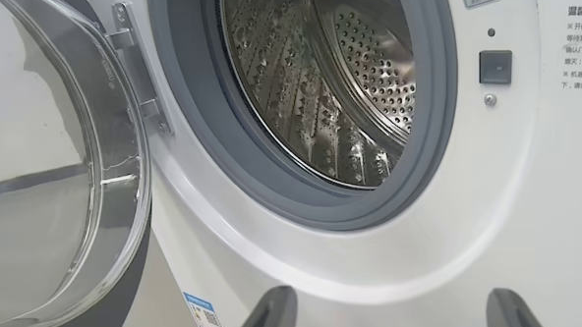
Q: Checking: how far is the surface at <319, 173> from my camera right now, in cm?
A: 60.7 cm
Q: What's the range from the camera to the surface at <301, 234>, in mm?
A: 540 mm
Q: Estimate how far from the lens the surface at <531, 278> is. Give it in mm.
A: 343 mm
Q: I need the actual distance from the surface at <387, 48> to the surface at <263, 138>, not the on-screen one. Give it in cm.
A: 27.3 cm
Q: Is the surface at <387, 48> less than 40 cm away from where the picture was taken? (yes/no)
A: no
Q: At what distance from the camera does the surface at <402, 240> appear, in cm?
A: 44.5 cm
